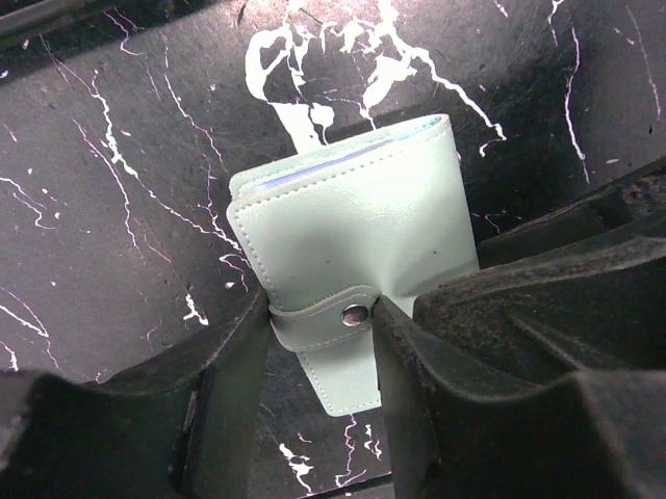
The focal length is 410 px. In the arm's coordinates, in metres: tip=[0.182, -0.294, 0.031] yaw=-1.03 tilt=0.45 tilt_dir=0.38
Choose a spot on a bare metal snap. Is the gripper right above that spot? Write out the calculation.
Bare metal snap: at (356, 313)
Spot straight below the gripper: (320, 304)
Offset right in the image: about 0.013 m
Offset up in the image: about -0.001 m
Image right, in the arm's axes = (cos(yaw), sin(yaw)) = (cos(-1.03), sin(-1.03)) = (0.515, -0.857)
Image up, in the arm's axes = (-sin(yaw), cos(yaw)) = (0.857, 0.515)
Move = offset right * image right + offset up * image up = 0.013 * (0.515, -0.857) + (-0.001) * (0.857, 0.515) = (0.006, -0.012) m
Target = tip + move = (0.182, -0.294) + (0.006, -0.012) = (0.188, -0.306) m
Length of the move = sqrt(0.006^2 + (-0.012)^2) = 0.013 m
Lined up (within 0.02 m)? 0.013 < 0.02, so yes
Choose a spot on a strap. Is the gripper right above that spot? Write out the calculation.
Strap: at (307, 325)
Spot straight below the gripper: (320, 304)
Offset right in the image: about -0.004 m
Offset up in the image: about -0.005 m
Image right, in the arm's axes = (cos(yaw), sin(yaw)) = (cos(-1.03), sin(-1.03)) = (0.515, -0.857)
Image up, in the arm's axes = (-sin(yaw), cos(yaw)) = (0.857, 0.515)
Move = offset right * image right + offset up * image up = -0.004 * (0.515, -0.857) + (-0.005) * (0.857, 0.515) = (-0.006, 0.001) m
Target = tip + move = (0.182, -0.294) + (-0.006, 0.001) = (0.176, -0.293) m
Length of the move = sqrt((-0.006)^2 + 0.001^2) = 0.006 m
Lined up (within 0.02 m)? 0.006 < 0.02, so yes
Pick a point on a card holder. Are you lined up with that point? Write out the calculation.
Card holder: at (348, 233)
Spot straight below the gripper: (320, 304)
Offset right in the image: about 0.009 m
Offset up in the image: about 0.029 m
Image right, in the arm's axes = (cos(yaw), sin(yaw)) = (cos(-1.03), sin(-1.03)) = (0.515, -0.857)
Image up, in the arm's axes = (-sin(yaw), cos(yaw)) = (0.857, 0.515)
Move = offset right * image right + offset up * image up = 0.009 * (0.515, -0.857) + 0.029 * (0.857, 0.515) = (0.029, 0.007) m
Target = tip + move = (0.182, -0.294) + (0.029, 0.007) = (0.211, -0.287) m
Length of the move = sqrt(0.029^2 + 0.007^2) = 0.030 m
Lined up (within 0.02 m)? 0.030 >= 0.02, so no
